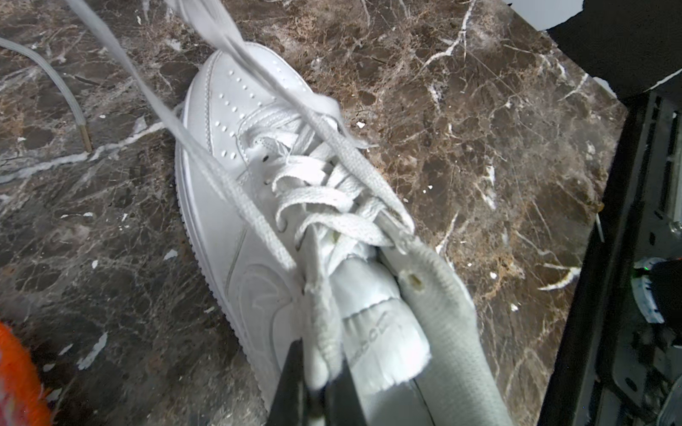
1. Is the spot at pixel (55, 87) more than 96 mm from where the picture was taken?
[A] Yes
[B] No
A
2. Is the tongue at pixel (377, 322) less than 60 mm away from where the picture was taken?
[A] No
[B] Yes
A
3. Measure the straight-line distance from the spot at pixel (55, 87) to the tongue at pixel (377, 322).
[A] 248 mm
[B] 126 mm
[C] 90 mm
[D] 177 mm
A
4. Tell me the distance from the camera to the spot at pixel (69, 96).
[A] 362 mm
[B] 167 mm
B
5. What's the straight distance from the spot at pixel (202, 297) over to the spot at pixel (503, 128)?
[A] 90 mm
[B] 48 mm
[C] 170 mm
[D] 320 mm
D
6. From the spot at pixel (622, 29), how far is the spot at pixel (542, 357)?
[A] 969 mm
[B] 1433 mm
[C] 655 mm
[D] 442 mm
D
